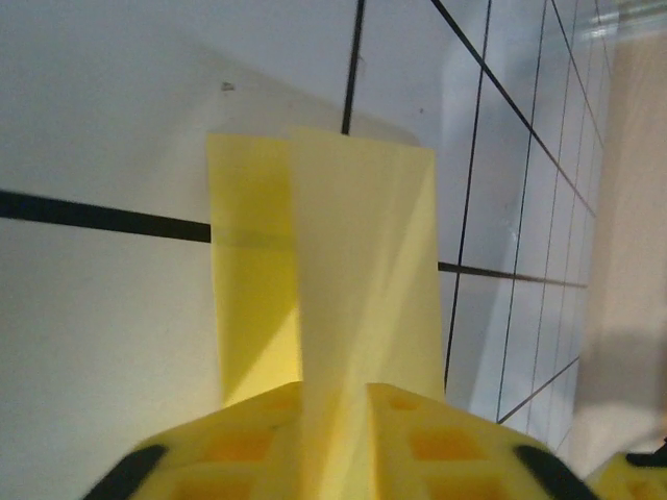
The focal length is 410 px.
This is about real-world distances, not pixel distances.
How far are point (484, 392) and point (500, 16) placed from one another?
8.23 inches

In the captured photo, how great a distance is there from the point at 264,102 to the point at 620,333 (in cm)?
70.7

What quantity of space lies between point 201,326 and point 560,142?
14.39 inches

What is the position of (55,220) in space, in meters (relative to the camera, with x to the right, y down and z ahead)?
(-0.044, -0.005, 0.064)

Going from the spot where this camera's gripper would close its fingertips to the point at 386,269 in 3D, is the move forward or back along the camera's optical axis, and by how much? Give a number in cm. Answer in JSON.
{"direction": "forward", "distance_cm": 3.7}

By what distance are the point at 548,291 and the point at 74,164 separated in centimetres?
38.8

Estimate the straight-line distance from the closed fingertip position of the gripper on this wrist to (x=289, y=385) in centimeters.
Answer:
1.4

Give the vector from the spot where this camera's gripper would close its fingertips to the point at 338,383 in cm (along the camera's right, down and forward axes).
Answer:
(0.0, 0.1, 1.6)

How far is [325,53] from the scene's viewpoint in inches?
4.33

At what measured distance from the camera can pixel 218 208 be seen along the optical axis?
0.289 feet

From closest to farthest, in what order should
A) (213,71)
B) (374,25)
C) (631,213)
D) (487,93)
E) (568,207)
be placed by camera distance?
1. (213,71)
2. (374,25)
3. (487,93)
4. (568,207)
5. (631,213)

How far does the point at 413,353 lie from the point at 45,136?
0.411 feet

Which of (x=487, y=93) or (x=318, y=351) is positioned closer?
(x=318, y=351)

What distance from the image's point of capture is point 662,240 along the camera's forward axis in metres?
0.595

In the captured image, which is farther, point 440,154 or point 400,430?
point 440,154

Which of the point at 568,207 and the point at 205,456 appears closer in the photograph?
the point at 205,456

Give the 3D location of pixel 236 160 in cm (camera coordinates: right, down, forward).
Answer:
(-2.1, -2.0, 9.0)

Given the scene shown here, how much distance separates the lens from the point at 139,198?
0.075 m

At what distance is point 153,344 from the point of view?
7.9 centimetres

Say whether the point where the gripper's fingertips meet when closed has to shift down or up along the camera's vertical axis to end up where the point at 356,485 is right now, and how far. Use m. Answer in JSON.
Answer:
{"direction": "down", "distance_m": 0.028}

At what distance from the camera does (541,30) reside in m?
0.276

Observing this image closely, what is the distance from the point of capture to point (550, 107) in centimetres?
31.5

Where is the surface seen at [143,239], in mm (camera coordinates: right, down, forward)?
(-35, -2, 76)

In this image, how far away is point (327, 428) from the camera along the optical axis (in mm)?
101

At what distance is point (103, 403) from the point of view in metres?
0.073

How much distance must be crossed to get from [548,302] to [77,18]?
39.9 centimetres

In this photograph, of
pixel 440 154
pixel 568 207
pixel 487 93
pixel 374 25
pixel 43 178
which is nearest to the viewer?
pixel 43 178
